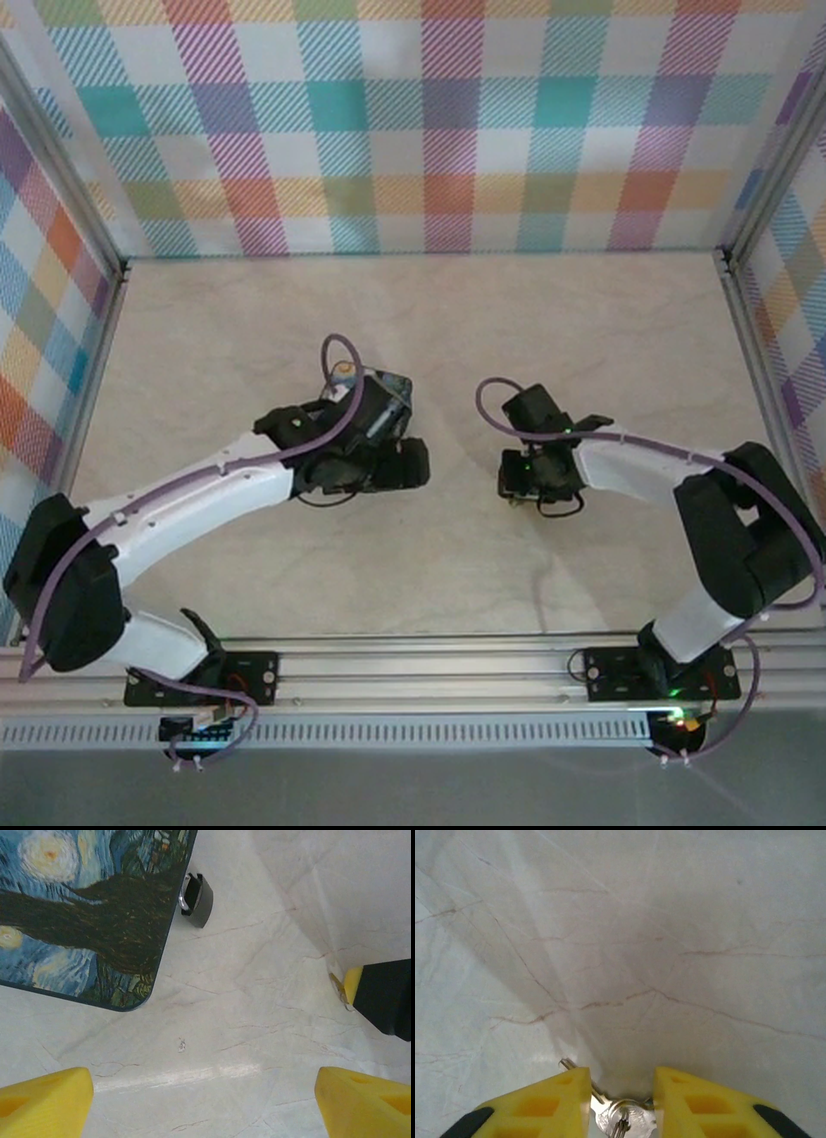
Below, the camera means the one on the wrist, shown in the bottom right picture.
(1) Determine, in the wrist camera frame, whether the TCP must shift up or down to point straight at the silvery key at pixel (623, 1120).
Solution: down
